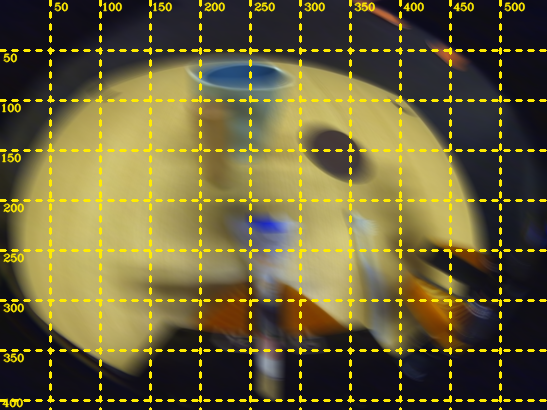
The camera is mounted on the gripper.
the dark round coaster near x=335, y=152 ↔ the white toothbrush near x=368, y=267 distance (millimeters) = 175
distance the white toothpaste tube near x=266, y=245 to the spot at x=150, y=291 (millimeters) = 129
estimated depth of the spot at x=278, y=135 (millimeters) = 229
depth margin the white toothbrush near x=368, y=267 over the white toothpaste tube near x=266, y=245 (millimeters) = 30
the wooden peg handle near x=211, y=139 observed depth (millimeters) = 119
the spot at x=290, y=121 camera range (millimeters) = 247
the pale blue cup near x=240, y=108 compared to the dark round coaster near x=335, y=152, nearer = pale blue cup
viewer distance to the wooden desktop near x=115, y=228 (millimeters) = 143
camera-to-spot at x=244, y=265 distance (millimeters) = 159
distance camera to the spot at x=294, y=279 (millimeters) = 162
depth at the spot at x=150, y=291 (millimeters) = 129
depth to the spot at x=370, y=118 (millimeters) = 316
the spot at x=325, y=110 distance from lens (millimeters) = 282
